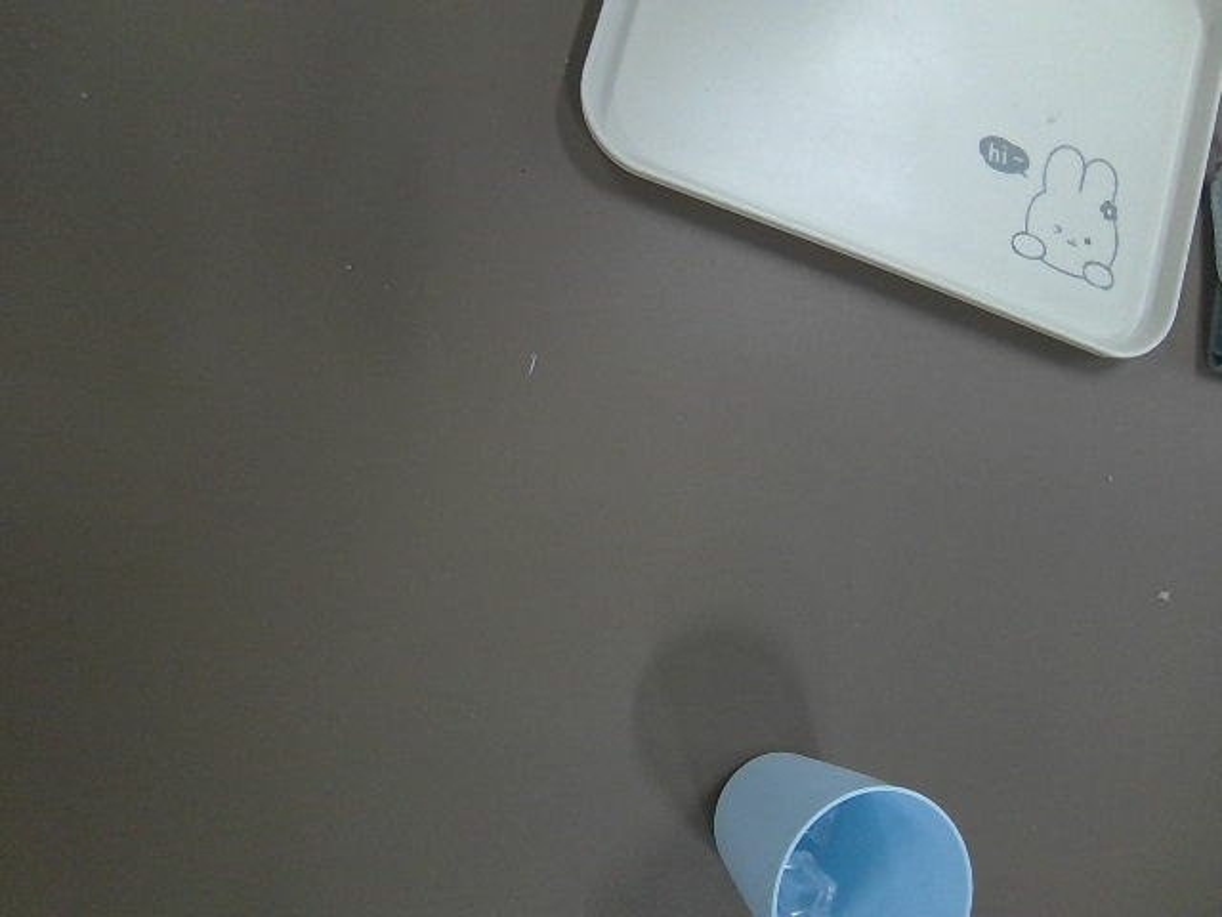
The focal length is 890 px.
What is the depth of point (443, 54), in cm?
36.2
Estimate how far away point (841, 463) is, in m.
0.397
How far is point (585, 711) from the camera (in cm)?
36.4
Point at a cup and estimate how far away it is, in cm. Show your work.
Position in the image: (863, 874)
Edges: (715, 834), (959, 834)
Apparent size = 959 - 715 = 244 px
True size ≈ 9.5 cm
Distance = focal length × true size / apparent size = 890 × 9.5 / 244 = 34.7 cm
